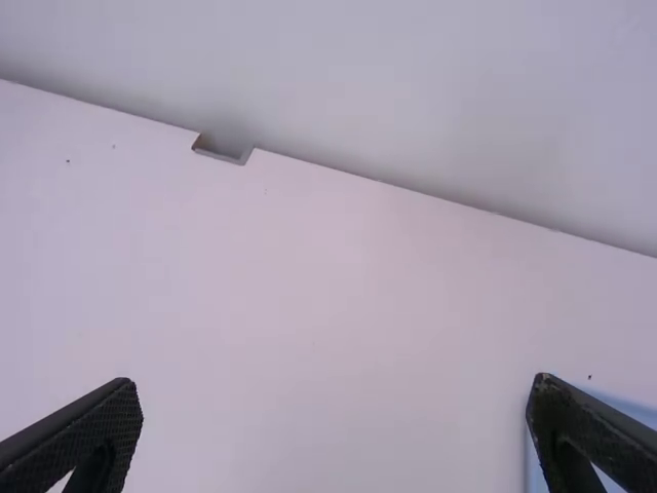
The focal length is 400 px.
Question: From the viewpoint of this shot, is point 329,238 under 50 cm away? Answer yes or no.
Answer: yes

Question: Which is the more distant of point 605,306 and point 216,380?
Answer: point 605,306

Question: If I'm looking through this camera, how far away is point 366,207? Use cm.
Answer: 43.4 cm

